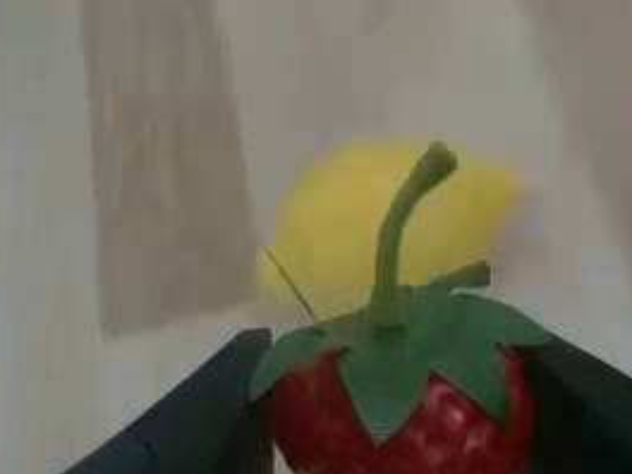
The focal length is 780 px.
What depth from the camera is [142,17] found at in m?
0.26

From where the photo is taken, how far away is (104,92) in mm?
247

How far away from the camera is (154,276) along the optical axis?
8.49 inches

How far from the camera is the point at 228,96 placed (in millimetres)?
236

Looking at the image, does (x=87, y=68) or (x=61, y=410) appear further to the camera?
(x=87, y=68)

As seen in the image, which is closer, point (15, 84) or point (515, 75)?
point (515, 75)

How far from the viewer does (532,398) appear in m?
0.10

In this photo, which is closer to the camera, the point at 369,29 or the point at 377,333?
the point at 377,333

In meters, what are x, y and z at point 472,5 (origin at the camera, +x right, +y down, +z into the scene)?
(0.046, -0.069, 0.230)

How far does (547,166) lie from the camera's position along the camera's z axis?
0.667ft

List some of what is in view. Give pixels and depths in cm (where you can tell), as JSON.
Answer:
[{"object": "red toy strawberry", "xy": [400, 434], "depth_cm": 8.6}, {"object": "yellow toy lemon", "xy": [336, 223]}]

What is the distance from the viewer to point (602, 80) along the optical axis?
0.21 metres

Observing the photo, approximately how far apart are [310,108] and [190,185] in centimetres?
4.1

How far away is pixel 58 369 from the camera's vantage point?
210 mm

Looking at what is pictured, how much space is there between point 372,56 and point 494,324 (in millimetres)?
147

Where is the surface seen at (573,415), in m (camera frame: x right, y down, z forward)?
(0.028, 0.019, 0.085)

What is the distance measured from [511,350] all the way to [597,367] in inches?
0.43

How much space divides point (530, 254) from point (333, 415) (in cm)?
11.9
